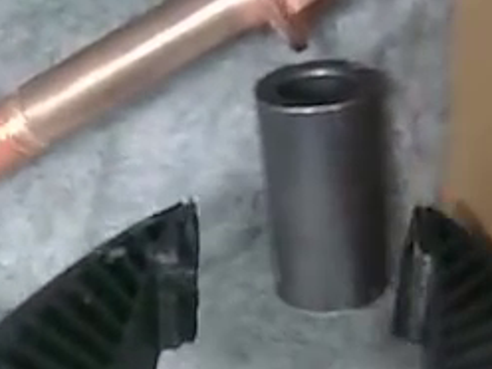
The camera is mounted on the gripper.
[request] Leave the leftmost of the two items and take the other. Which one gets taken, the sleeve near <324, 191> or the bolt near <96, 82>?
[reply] the sleeve
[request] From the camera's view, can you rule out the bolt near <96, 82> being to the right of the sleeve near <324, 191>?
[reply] yes
